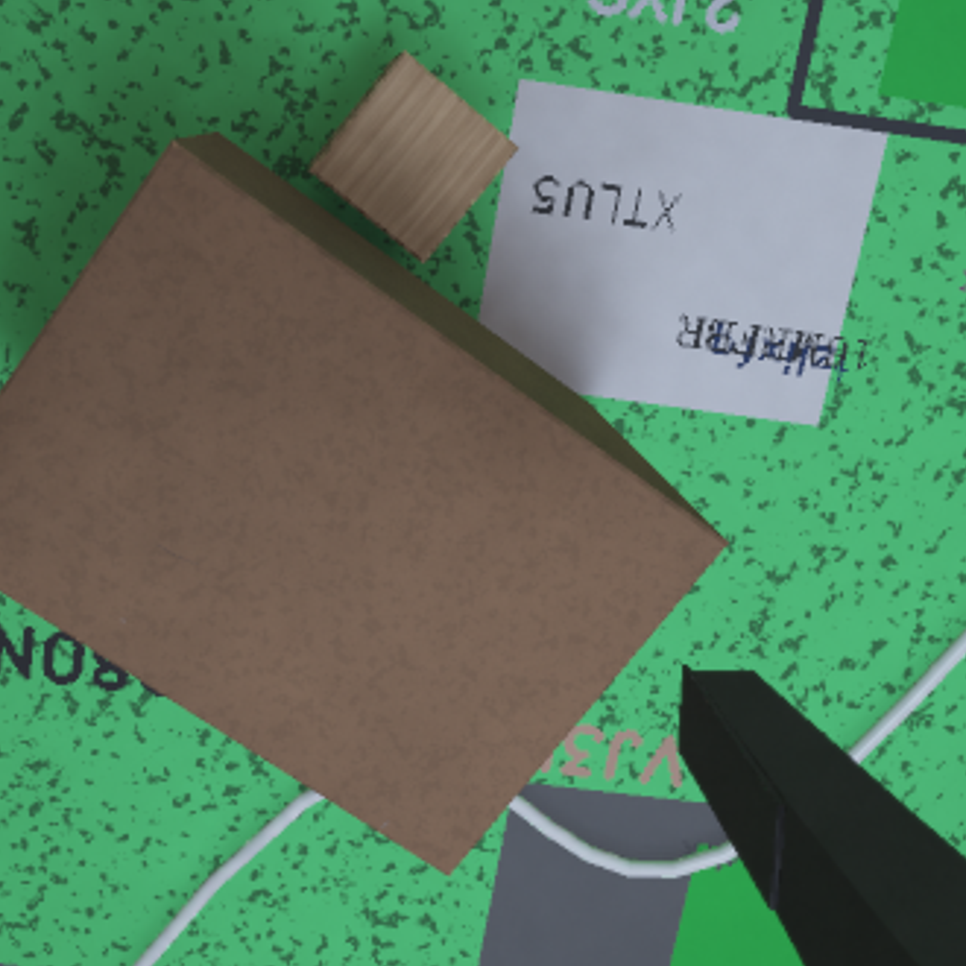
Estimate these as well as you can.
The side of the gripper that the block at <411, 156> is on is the right.
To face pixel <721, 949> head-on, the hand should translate eleven centimetres right and sixteen centimetres down.
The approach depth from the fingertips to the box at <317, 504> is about six centimetres.
